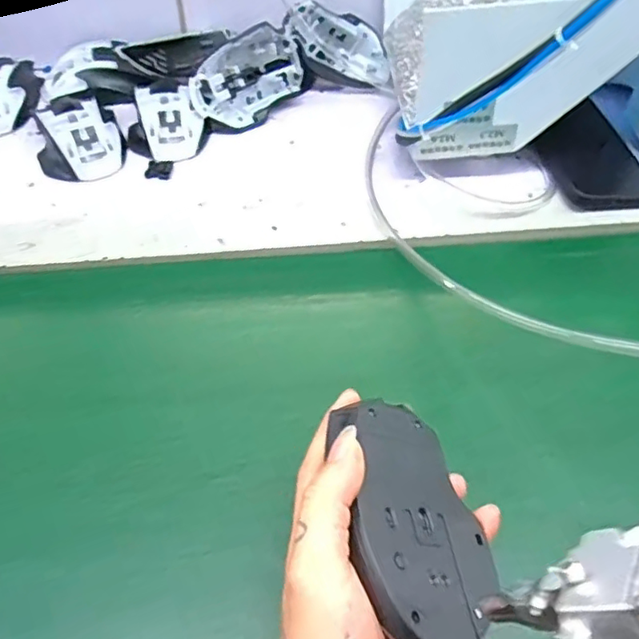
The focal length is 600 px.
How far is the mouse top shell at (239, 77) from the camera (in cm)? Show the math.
Edges: (200, 115), (294, 43)
Actual size ≈ 11.2 cm
Size in the image = sqrt((294 - 200)^2 + (115 - 43)^2) = 118 px
Distance = focal length * actual size / size in the image = 600 * 11.2 / 118 = 56.9 cm
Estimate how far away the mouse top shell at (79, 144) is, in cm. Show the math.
Edges: (37, 154), (124, 154)
Actual size ≈ 7.6 cm
Size in the image = 124 - 37 = 87 px
Distance = focal length * actual size / size in the image = 600 * 7.6 / 87 = 52.4 cm
